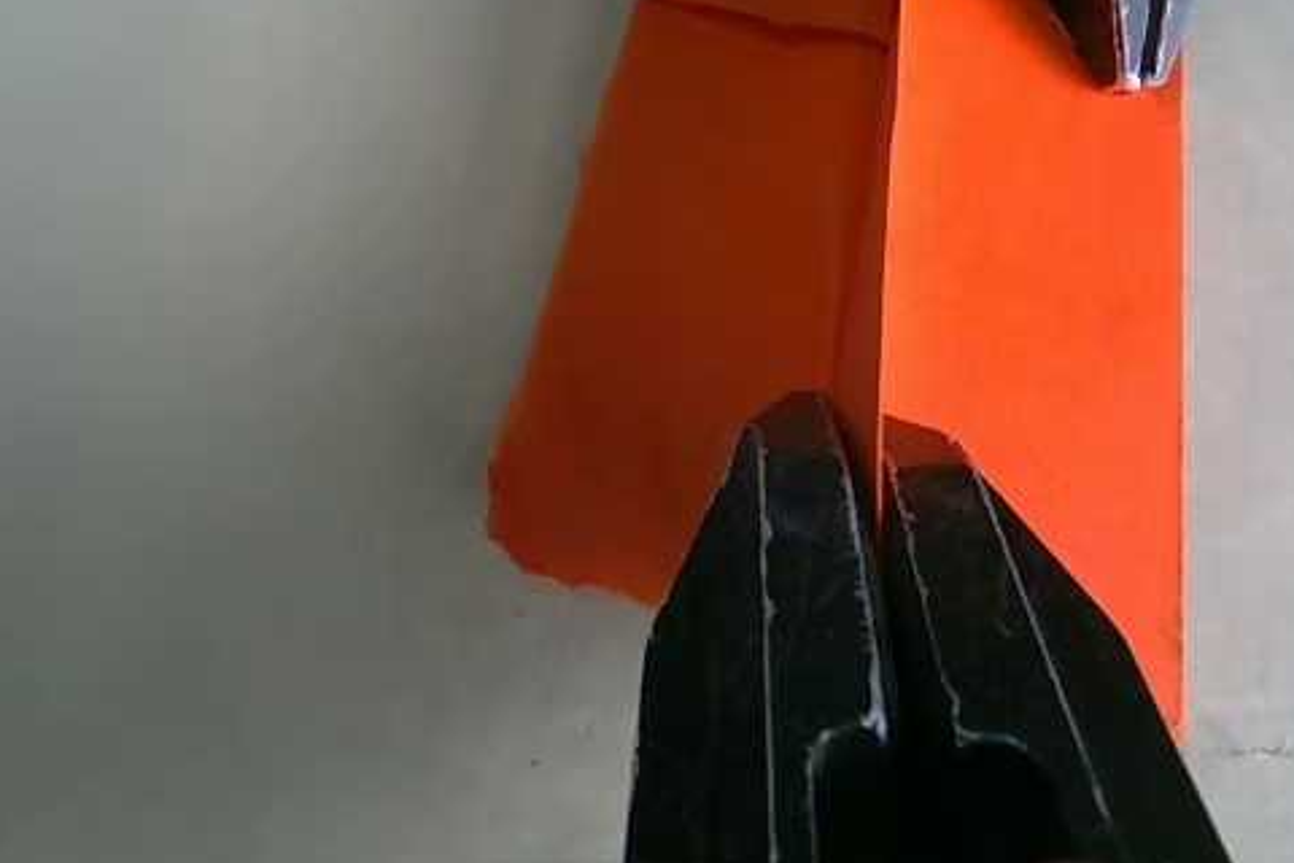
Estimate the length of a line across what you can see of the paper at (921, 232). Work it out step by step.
True span ≈ 7.5 cm
Opposite edges: (588, 155), (1179, 292)
Span in pixels = √((1179 - 588)² + (292 - 155)²) = 607 px
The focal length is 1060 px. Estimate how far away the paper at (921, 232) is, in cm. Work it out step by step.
Distance = focal length · true span / span in pixels = 1060 · 7.5 / 607 = 13.1 cm
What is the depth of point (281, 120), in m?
0.150
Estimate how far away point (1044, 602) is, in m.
0.069
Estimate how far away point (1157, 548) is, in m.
0.119
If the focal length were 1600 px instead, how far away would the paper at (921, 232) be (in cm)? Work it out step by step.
Distance = focal length · true span / span in pixels = 1600 · 7.5 / 607 = 19.8 cm
